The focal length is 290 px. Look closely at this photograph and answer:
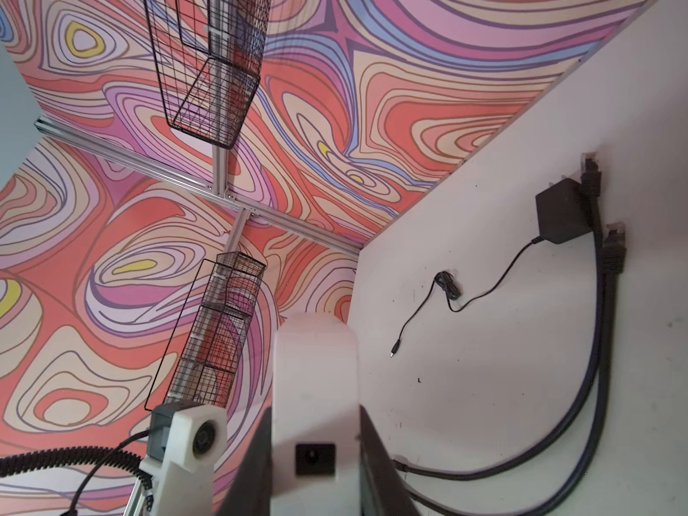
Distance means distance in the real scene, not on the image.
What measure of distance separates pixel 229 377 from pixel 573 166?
74.2 cm

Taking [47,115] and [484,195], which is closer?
[484,195]

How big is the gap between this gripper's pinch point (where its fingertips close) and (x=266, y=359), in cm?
72.6

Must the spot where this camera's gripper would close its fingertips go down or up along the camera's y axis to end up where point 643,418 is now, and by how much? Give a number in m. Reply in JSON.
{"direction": "down", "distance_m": 0.055}

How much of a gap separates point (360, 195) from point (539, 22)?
42.8 centimetres

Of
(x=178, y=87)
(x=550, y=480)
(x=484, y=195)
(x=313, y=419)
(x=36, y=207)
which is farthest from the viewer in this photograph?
(x=36, y=207)

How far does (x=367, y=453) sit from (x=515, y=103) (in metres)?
0.54

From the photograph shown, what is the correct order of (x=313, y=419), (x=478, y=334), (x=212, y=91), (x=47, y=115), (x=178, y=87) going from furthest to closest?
(x=47, y=115) → (x=178, y=87) → (x=212, y=91) → (x=478, y=334) → (x=313, y=419)

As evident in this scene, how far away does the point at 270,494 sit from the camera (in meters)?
0.07

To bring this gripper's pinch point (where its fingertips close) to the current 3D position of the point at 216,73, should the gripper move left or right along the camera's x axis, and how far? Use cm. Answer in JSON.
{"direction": "left", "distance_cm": 20.7}

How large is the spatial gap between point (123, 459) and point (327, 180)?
2.053ft

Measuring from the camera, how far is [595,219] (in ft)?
0.98

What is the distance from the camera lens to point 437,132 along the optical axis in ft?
1.78

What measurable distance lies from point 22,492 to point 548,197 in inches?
39.09

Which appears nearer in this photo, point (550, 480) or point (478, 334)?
point (550, 480)

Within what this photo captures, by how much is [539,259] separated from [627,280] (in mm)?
81

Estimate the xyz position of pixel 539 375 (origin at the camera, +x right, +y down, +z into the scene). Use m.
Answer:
(0.186, 0.107, 0.304)

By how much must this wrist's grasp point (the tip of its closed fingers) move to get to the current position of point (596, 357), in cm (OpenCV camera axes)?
(21.8, 2.6, 17.2)

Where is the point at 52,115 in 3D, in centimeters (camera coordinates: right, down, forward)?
(-79.0, -36.5, 69.4)

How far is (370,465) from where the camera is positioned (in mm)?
69

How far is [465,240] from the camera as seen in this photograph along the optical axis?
468 mm

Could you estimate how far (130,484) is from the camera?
569mm

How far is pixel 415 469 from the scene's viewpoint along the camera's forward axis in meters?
0.40

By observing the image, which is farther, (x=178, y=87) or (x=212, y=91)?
(x=178, y=87)

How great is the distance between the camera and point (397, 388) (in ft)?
1.65

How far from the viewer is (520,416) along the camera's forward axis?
30.7cm

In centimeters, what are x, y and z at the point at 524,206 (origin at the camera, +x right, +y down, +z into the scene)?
(22.1, -6.1, 38.9)
